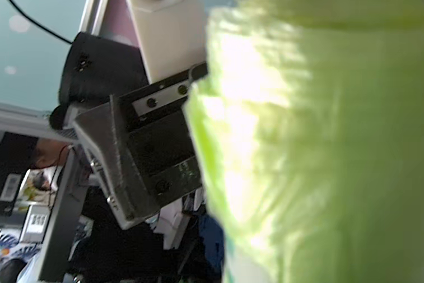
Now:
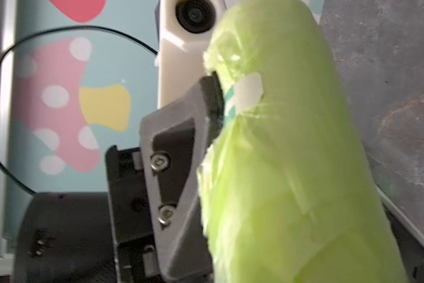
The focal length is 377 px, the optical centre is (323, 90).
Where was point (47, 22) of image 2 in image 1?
out of view
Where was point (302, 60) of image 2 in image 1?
moved
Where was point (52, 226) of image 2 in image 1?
moved
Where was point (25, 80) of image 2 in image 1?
out of view
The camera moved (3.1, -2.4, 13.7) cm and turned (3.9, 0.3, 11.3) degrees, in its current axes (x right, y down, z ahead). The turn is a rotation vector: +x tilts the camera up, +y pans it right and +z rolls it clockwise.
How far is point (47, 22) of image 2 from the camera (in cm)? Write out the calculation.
In image 1: out of view, so can't triangulate
Estimated depth ≈ 50.3 cm
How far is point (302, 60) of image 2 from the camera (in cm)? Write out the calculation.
In image 1: it moved, so can't triangulate
Estimated depth ≈ 10.7 cm
